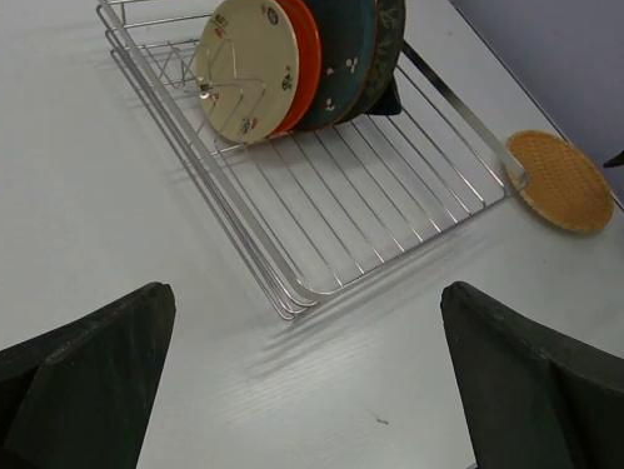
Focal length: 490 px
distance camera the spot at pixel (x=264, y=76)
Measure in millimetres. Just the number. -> 502
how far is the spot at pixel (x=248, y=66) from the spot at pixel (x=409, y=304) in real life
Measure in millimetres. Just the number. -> 301
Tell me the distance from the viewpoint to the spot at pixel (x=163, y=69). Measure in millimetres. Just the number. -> 579
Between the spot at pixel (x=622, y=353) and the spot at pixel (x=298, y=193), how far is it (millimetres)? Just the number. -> 428
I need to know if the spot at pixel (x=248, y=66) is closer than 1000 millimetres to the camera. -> Yes
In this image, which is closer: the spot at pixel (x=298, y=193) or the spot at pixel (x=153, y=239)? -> spot at pixel (x=153, y=239)
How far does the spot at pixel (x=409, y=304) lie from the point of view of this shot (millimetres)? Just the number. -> 512
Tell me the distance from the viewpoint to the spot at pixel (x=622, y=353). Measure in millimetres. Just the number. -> 565
